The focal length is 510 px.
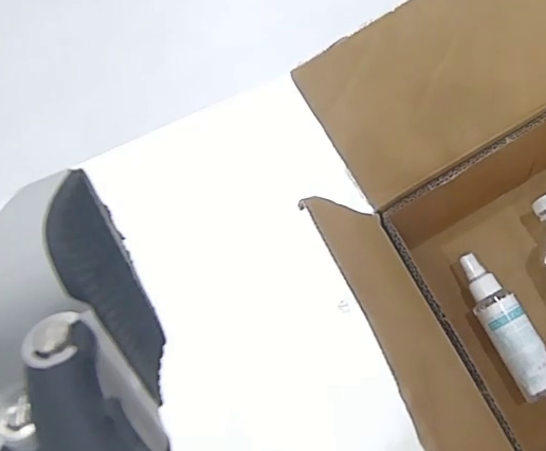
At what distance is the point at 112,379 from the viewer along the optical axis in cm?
9.1

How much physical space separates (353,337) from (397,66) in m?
0.293

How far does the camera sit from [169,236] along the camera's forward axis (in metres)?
0.607

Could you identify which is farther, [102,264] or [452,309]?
[452,309]

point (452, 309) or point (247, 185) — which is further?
point (247, 185)

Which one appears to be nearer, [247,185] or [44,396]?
[44,396]

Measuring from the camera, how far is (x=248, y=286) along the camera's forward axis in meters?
0.563

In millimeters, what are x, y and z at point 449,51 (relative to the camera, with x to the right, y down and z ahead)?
(115, -115, 313)

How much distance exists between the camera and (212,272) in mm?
581

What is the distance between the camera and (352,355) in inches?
20.10

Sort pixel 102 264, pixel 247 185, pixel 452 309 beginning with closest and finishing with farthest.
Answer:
1. pixel 102 264
2. pixel 452 309
3. pixel 247 185

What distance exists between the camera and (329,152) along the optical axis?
1.849ft

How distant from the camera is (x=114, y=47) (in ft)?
5.004

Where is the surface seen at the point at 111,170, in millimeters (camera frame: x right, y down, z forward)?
(-196, -68, 655)

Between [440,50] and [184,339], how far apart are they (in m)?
0.406

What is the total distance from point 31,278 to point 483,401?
0.985 feet

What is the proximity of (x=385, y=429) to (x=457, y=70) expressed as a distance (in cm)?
34.3

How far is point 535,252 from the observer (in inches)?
18.13

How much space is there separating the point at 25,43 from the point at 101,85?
342mm

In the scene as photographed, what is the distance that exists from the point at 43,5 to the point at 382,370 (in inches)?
64.99

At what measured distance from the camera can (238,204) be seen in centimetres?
58.8

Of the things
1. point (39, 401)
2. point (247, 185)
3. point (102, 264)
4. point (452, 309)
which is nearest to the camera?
point (39, 401)

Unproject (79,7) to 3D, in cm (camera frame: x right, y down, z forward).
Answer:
(-59.4, -67.0, 160.6)
